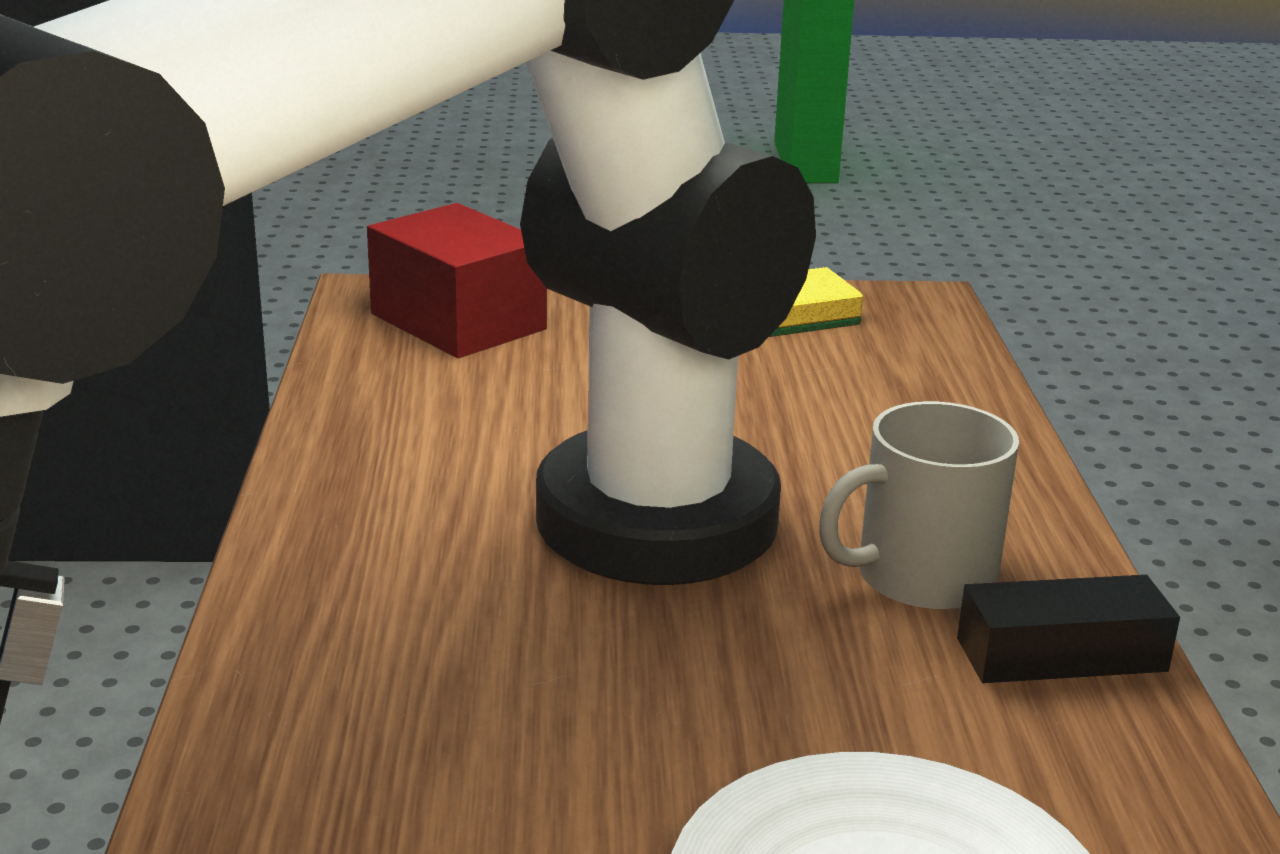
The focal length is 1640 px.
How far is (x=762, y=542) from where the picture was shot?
3.053ft

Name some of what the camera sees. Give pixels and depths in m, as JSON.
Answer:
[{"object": "block", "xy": [1067, 628], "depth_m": 0.828}]

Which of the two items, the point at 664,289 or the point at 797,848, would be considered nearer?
the point at 797,848

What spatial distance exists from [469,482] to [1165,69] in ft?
14.659

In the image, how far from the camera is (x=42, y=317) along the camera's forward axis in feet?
1.731

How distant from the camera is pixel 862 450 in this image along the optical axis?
106.4 centimetres

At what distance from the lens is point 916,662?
851 mm

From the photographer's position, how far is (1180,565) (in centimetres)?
237.9

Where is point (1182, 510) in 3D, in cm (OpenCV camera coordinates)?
(83.6, 12.9, 252.5)

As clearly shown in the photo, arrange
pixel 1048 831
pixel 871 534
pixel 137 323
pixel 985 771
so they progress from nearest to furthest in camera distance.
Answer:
pixel 137 323
pixel 1048 831
pixel 985 771
pixel 871 534

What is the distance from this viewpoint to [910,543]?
88.4 centimetres

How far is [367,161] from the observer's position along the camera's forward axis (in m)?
3.959

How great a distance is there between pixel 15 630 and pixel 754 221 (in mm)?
412

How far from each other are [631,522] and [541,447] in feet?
0.551

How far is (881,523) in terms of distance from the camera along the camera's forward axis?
89.5 centimetres

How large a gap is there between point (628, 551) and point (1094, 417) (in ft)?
6.782

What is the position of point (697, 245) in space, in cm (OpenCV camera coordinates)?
(2.9, -9.1, 81.7)

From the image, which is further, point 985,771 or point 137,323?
point 985,771
